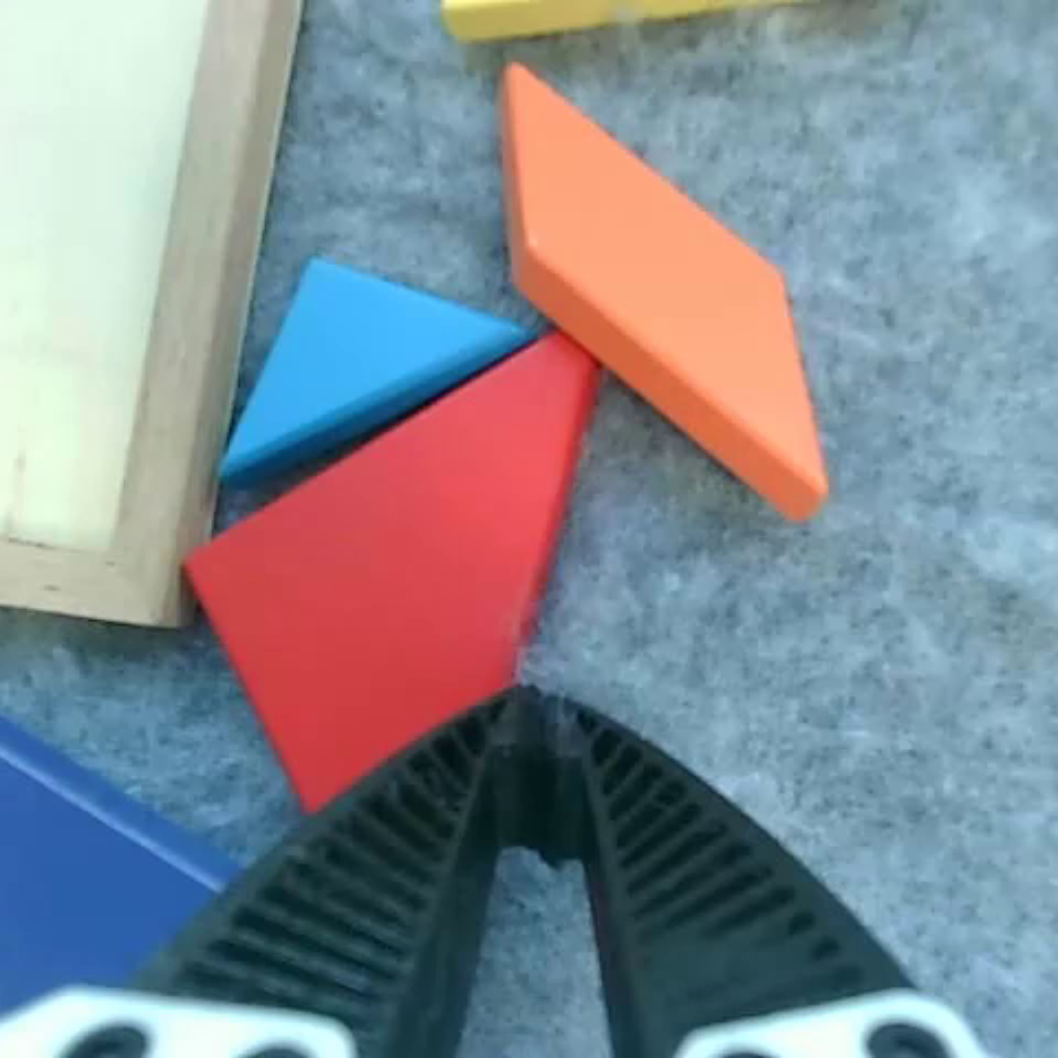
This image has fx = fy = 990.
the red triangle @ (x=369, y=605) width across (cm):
4.9
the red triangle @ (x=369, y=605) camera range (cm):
12.7
